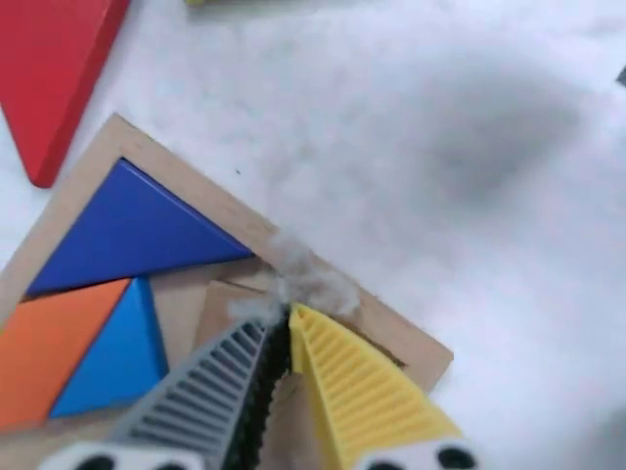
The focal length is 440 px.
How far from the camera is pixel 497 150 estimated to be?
13.3 centimetres

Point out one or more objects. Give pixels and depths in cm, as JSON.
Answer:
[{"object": "tray", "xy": [394, 328], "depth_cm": 12.5}, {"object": "light blue triangle", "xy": [121, 352], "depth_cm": 12.8}, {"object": "dark blue triangle", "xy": [127, 230], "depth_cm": 12.9}]

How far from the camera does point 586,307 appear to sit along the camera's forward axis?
0.13 m

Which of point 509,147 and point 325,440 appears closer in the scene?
point 325,440

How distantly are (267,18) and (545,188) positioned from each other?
0.10 m

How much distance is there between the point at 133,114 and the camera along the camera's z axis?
0.464ft

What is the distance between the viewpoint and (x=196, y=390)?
0.09 meters

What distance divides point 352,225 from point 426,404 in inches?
2.41

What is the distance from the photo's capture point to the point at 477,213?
0.436 ft

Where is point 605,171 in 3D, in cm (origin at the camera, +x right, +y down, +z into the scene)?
(8.7, -1.9, 13.1)

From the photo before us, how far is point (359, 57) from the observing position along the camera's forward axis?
0.450 ft

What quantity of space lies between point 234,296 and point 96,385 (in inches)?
1.82

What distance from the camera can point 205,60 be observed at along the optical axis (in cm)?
14.0

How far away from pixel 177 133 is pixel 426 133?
7.8 cm

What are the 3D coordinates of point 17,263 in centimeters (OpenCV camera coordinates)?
(-8.8, 0.8, 13.1)

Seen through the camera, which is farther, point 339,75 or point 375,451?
point 339,75

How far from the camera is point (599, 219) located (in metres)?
0.13
